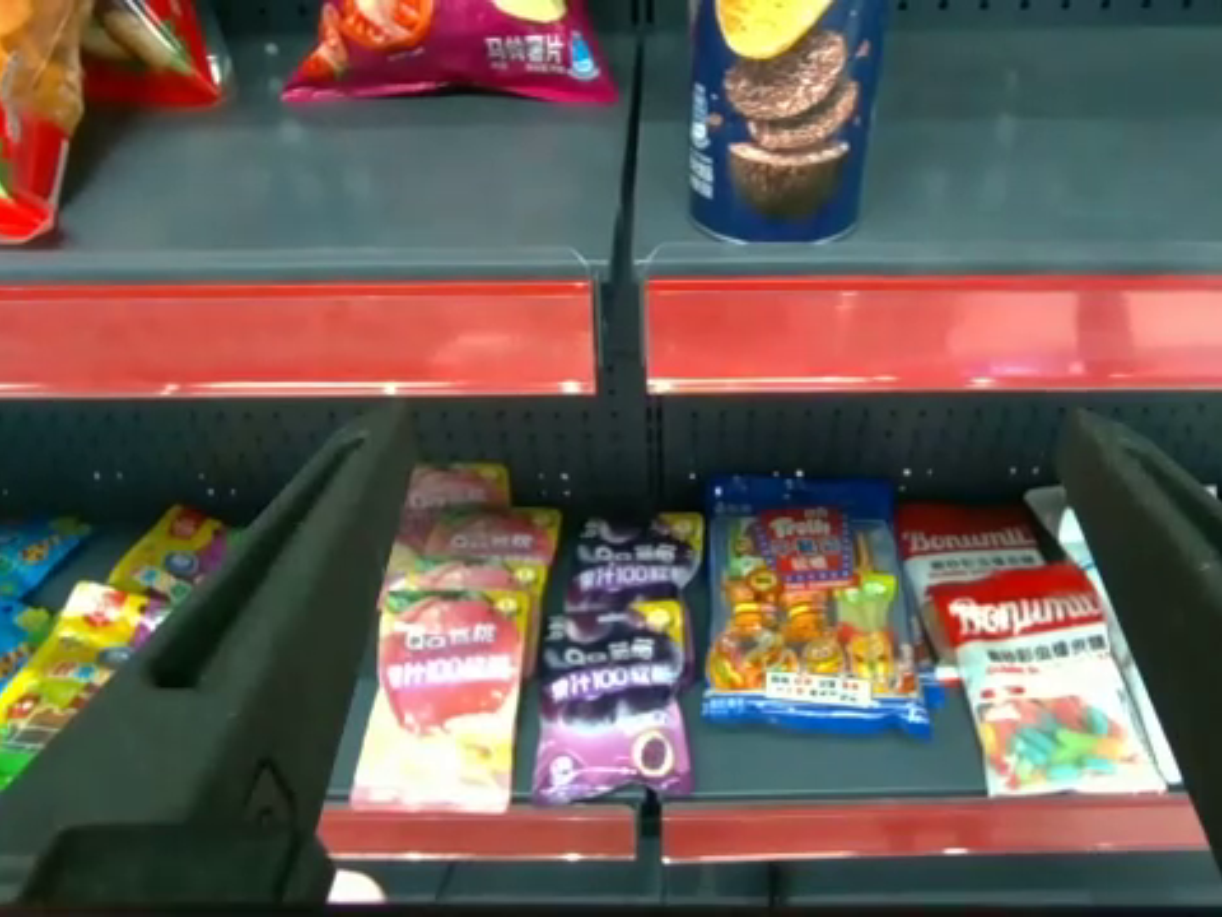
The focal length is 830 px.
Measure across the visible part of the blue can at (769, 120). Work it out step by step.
Physical size ≈ 6.0 cm
Opposite edges: (691, 120), (869, 120)
Size in the image = 869 - 691 = 178 px
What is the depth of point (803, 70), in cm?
25.3
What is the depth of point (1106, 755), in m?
0.579
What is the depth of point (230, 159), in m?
0.362
